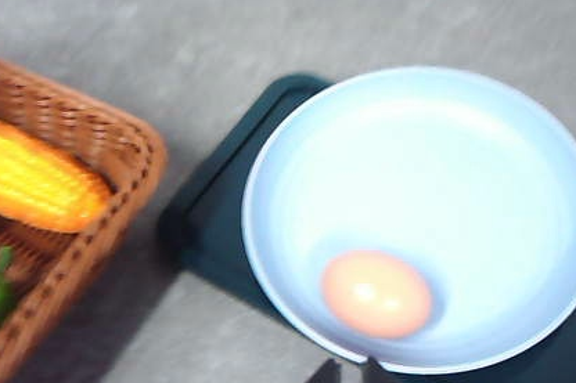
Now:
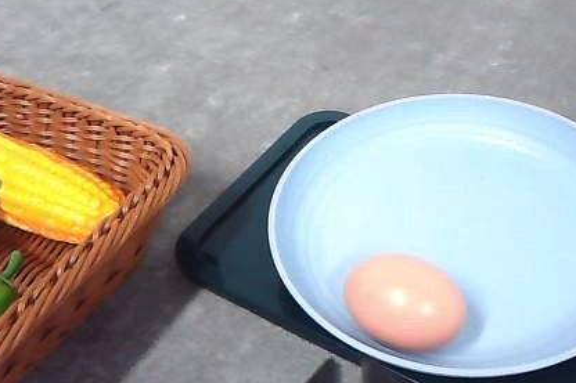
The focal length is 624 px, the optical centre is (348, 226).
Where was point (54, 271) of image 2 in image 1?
[48, 282]
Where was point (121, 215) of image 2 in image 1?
[105, 220]
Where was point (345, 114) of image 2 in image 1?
[318, 81]
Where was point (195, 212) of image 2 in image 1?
[172, 186]
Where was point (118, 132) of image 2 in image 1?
[92, 121]
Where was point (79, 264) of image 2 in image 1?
[70, 274]
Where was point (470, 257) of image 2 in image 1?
[431, 242]
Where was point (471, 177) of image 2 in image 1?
[437, 156]
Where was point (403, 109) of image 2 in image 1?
[374, 84]
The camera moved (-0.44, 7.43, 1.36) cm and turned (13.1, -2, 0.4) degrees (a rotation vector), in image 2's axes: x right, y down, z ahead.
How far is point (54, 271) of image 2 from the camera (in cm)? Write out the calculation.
Same point in image 1: (48, 282)
Lens distortion: small
Corrected for the turn = (48, 282) rotated by (-13.1, 2, -0.4) degrees = (62, 431)
Disparity in y = 431 - 271 = 160 px
Pixels from centre = 431 - 226 = 205 px
Depth = (focal length · move down - pixels from centre · move ahead) / disparity = (624 · 7.43 - 205 · 1.36) / 160 = (4636.32 - 278.8) / 160 = 4357.52 / 160 = 27.2 cm
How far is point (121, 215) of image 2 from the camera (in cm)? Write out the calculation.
Same point in image 1: (105, 220)
Lens distortion: small
Corrected for the turn = (105, 220) rotated by (-13.1, 2, -0.4) degrees = (125, 366)
Disparity in y = 366 - 215 = 151 px
Pixels from centre = 366 - 226 = 140 px
Depth = (focal length · move down - pixels from centre · move ahead) / disparity = (624 · 7.43 - 140 · 1.36) / 151 = (4636.32 - 190.4) / 151 = 4445.92 / 151 = 29.4 cm
